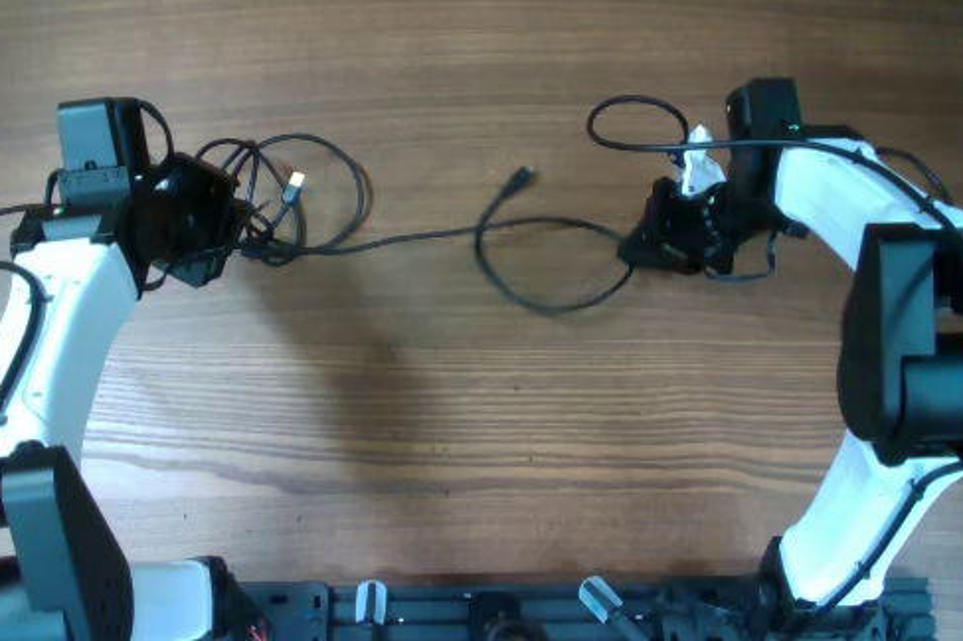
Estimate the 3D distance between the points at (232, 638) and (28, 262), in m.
0.360
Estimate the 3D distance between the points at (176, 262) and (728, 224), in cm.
48.4
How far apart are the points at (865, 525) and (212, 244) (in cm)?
53.7
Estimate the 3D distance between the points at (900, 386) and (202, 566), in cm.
50.0
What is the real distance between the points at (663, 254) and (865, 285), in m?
0.339
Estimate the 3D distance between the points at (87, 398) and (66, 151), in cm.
21.1
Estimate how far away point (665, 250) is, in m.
0.842
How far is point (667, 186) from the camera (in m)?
0.845
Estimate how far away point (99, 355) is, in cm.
54.4
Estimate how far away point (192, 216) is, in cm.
73.0
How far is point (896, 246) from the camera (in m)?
0.496
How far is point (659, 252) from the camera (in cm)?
84.7
